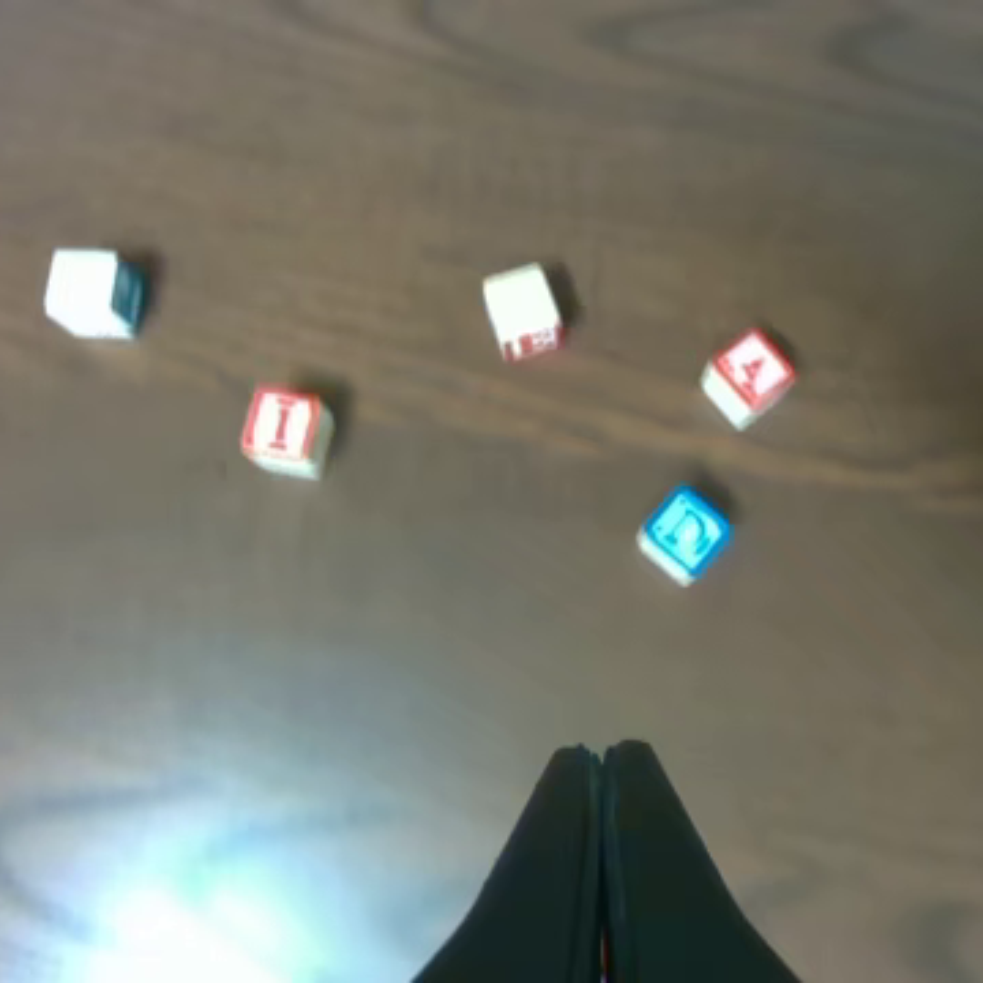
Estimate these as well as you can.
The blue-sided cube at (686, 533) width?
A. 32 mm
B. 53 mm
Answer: A
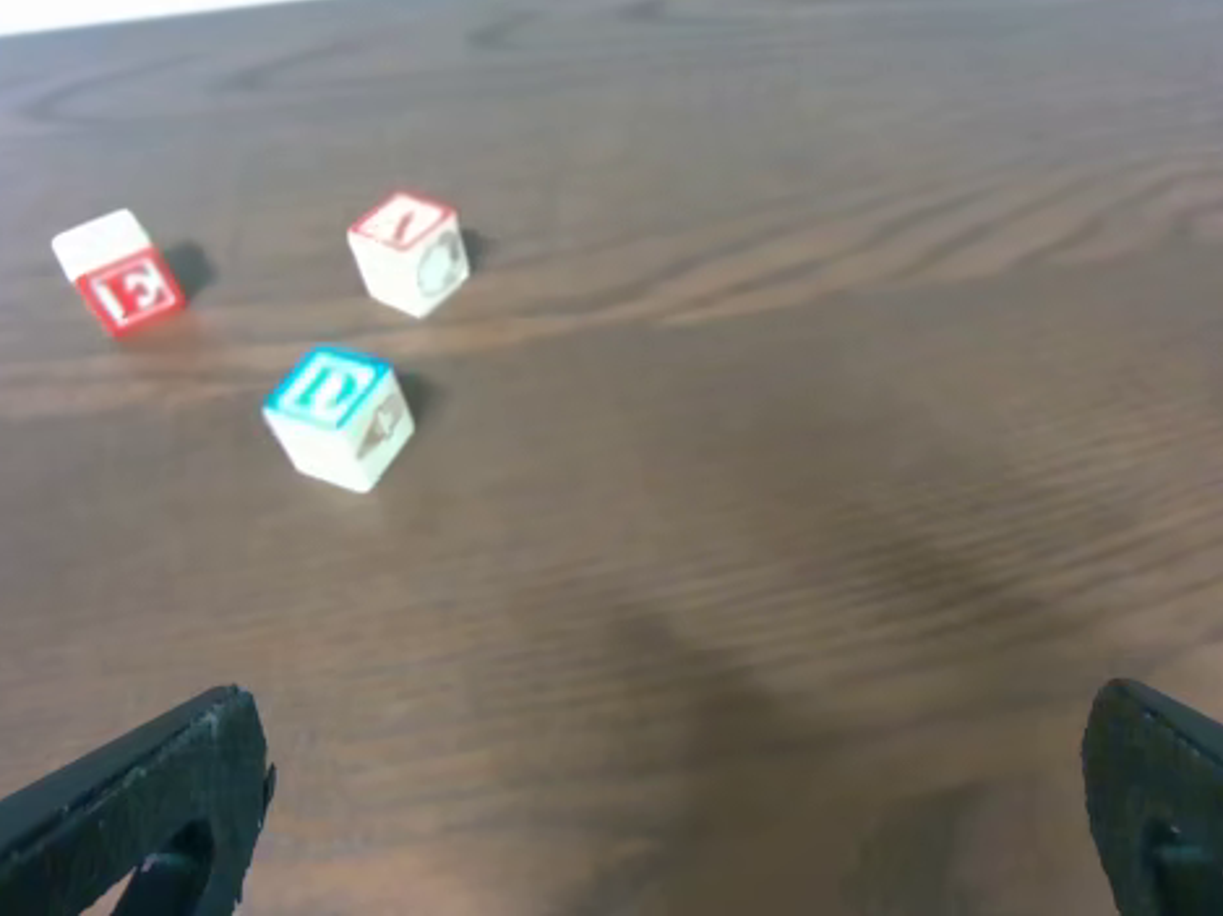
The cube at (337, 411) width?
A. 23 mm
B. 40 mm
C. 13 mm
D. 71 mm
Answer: B
